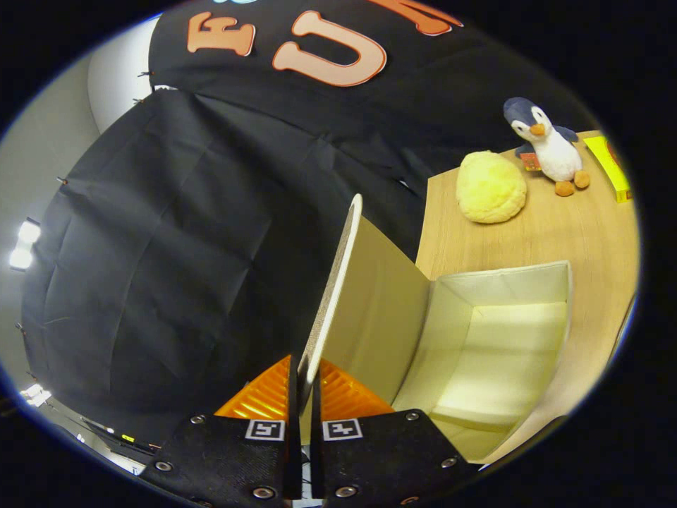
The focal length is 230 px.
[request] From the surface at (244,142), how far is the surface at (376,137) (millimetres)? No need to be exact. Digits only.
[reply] 539
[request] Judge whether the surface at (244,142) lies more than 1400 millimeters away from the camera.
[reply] no
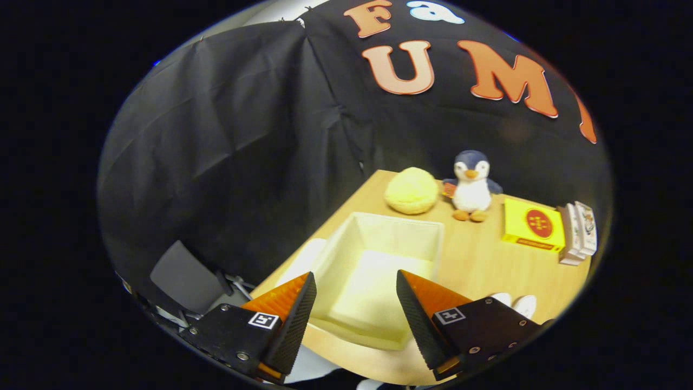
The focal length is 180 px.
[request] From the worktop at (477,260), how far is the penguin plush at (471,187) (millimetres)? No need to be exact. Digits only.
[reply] 248
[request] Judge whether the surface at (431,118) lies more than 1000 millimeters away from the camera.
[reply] no
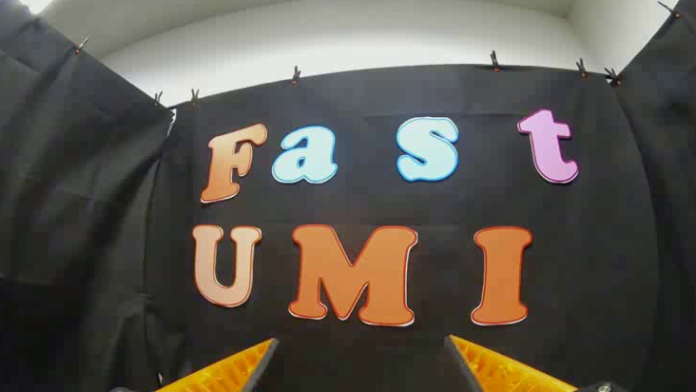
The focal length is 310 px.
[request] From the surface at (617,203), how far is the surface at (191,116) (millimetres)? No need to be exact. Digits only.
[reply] 1797
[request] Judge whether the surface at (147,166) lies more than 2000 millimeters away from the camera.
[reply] no
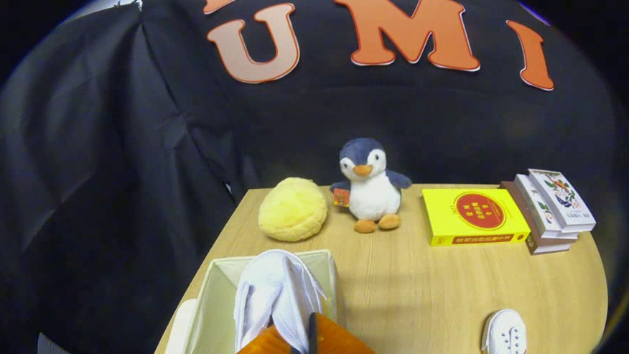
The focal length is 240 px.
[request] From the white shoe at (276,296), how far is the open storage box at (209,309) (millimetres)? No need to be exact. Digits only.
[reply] 223
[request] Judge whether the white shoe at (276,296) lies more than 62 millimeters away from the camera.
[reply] yes
